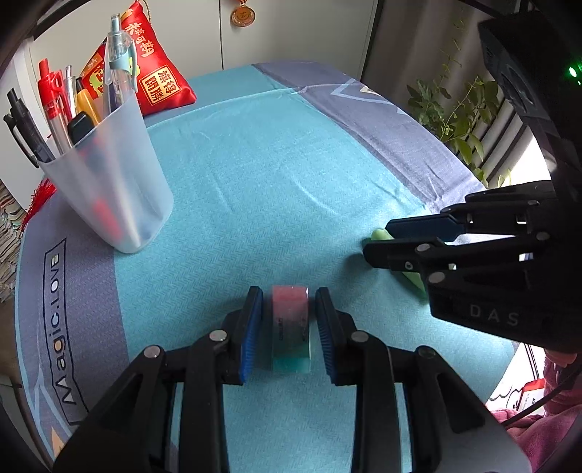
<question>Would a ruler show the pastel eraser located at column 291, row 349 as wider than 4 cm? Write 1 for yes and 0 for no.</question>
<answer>0</answer>
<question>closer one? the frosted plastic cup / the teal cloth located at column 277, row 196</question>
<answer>the frosted plastic cup</answer>
